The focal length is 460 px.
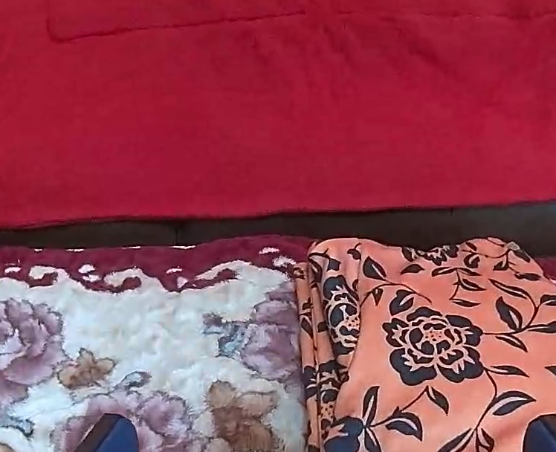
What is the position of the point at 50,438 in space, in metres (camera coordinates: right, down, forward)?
(-0.187, 0.161, 0.301)

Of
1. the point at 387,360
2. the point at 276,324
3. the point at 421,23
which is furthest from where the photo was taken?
the point at 421,23

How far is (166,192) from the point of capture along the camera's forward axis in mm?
548

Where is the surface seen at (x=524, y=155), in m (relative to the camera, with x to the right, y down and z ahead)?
(0.318, -0.102, 0.530)

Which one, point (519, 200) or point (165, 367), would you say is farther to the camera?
point (519, 200)

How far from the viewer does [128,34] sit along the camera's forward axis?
55.1 cm

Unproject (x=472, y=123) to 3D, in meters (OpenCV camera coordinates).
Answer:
(0.243, -0.137, 0.534)

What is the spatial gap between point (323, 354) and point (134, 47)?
1.518ft

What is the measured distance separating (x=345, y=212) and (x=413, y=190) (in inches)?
3.49

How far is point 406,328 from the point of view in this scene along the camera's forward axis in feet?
1.076

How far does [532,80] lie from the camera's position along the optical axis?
1.726 ft

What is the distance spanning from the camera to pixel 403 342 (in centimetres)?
31.6

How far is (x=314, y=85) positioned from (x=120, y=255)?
30.7 centimetres

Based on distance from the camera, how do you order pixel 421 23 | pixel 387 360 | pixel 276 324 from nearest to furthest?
pixel 387 360
pixel 276 324
pixel 421 23

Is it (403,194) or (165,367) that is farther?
(403,194)

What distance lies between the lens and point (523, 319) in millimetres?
336

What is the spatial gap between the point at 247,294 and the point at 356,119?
25.4 centimetres

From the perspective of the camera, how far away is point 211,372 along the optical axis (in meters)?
0.365

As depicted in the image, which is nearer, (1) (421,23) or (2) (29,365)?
(2) (29,365)

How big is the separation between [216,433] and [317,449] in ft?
0.308

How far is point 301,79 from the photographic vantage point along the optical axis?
0.544 meters

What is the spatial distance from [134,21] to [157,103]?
0.131m

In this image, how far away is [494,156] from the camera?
0.533 meters
